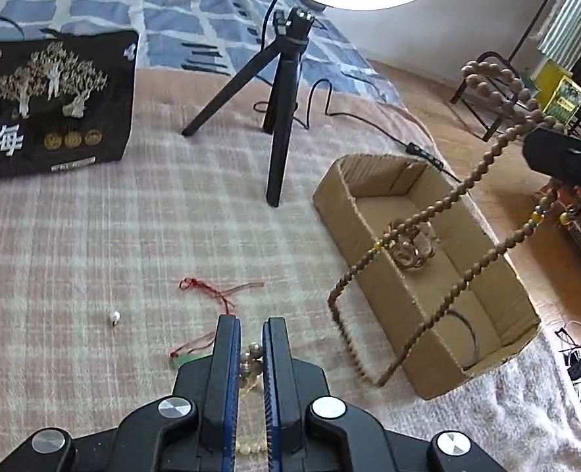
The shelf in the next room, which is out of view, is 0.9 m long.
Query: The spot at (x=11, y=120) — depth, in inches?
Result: Looks like 11.0 inches.
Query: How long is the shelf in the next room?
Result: The shelf in the next room is 0.9 m long.
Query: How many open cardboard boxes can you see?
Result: Just one
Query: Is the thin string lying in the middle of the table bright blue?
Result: No, the thin string in the middle of the table is red.
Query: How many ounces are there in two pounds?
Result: 32 ounces
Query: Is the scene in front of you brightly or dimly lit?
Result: Brightly lit
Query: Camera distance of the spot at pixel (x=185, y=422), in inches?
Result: It's 3.0 inches away.
